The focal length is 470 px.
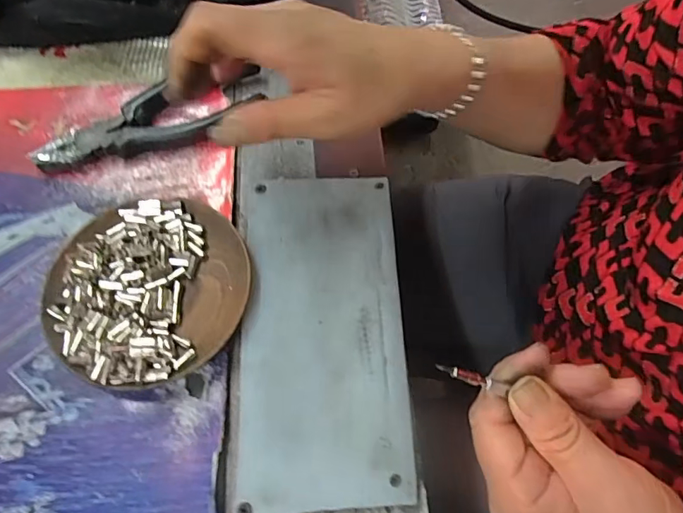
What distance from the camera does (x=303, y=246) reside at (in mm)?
298

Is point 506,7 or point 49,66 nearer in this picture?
point 49,66

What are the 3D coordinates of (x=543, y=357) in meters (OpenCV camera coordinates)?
(0.091, 0.045, 0.212)

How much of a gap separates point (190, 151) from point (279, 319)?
14.4 centimetres

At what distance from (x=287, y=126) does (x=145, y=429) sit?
7.09 inches

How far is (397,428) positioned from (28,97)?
0.351 m

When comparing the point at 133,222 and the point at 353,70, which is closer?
the point at 353,70

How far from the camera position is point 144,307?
0.884 ft

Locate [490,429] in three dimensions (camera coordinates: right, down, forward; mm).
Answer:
(66, 77, 211)

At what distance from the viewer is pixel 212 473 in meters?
0.246

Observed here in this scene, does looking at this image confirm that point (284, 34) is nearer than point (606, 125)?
Yes

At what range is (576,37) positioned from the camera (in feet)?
1.063

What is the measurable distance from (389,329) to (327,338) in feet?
0.121

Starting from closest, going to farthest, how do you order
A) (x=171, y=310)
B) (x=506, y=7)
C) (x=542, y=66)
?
(x=171, y=310), (x=542, y=66), (x=506, y=7)

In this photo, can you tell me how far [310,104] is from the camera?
0.786 ft

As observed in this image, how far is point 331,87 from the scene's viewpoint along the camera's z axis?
0.236m

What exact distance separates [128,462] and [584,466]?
0.726 ft

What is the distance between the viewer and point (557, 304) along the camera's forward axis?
13.95 inches

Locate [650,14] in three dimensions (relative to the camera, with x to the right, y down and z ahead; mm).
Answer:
(189, -148, 289)

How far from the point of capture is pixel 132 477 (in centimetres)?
24.8

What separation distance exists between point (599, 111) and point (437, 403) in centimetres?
28.9

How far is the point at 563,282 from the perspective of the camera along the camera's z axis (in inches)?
14.04

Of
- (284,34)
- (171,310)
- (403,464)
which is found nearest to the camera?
(284,34)
